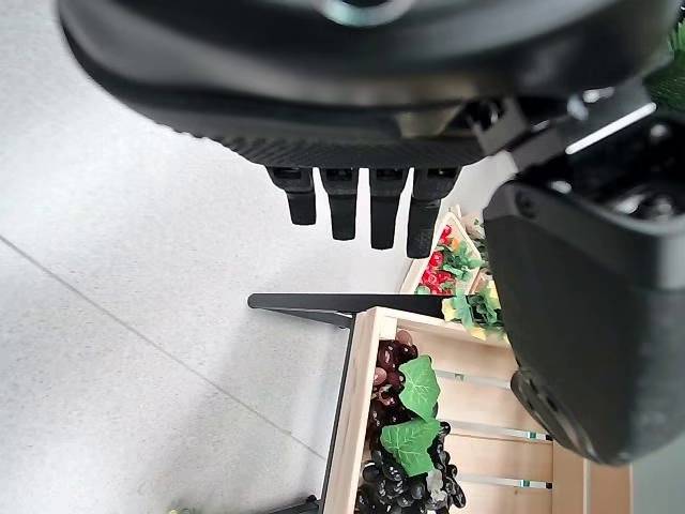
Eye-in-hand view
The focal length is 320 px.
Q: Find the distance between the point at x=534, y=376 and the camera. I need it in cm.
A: Roughly 9.1 centimetres.
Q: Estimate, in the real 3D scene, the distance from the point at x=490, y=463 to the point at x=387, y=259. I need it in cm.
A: Roughly 63.9 centimetres.
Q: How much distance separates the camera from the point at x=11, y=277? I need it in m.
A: Roughly 0.415 metres.
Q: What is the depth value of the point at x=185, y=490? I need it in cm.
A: Roughly 55.0 centimetres.
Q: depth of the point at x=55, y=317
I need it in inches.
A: Roughly 17.5 inches.
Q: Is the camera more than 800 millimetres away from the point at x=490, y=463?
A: No.
